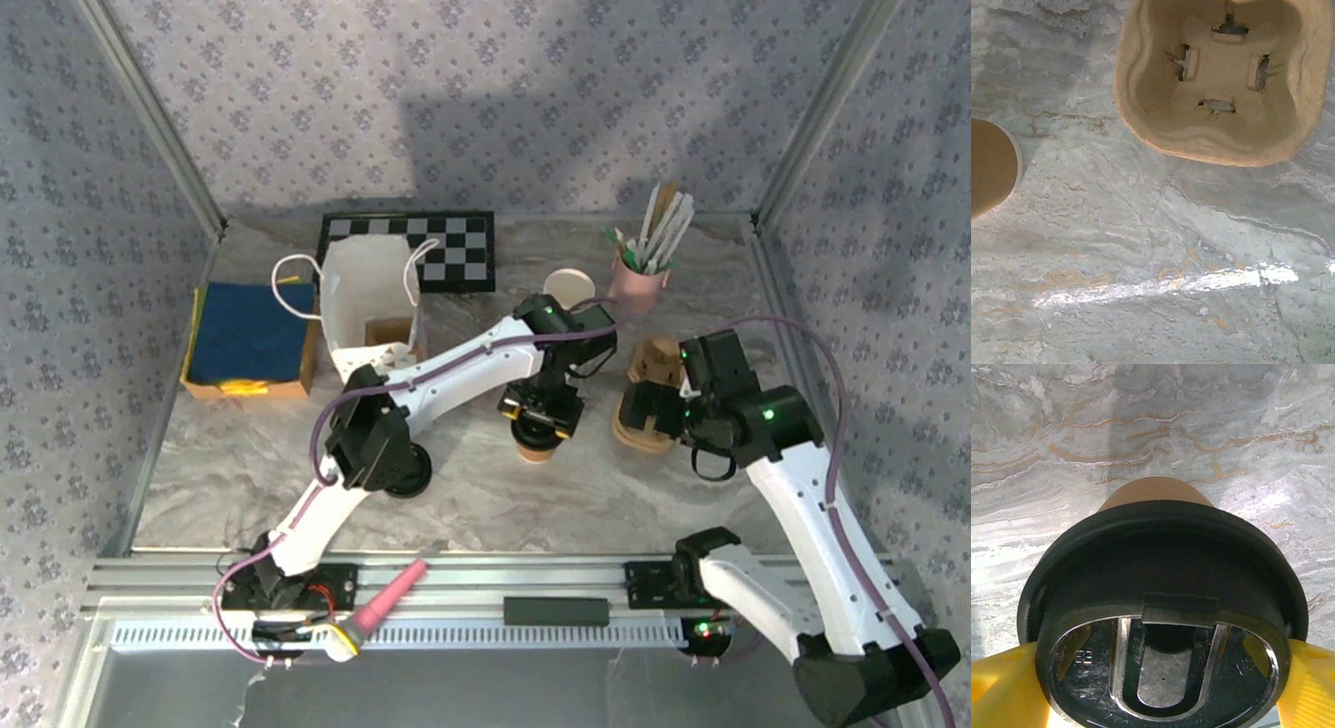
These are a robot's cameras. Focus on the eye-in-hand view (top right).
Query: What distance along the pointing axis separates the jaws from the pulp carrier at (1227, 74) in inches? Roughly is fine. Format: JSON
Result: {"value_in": 6}
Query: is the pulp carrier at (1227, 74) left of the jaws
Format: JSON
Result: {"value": false}
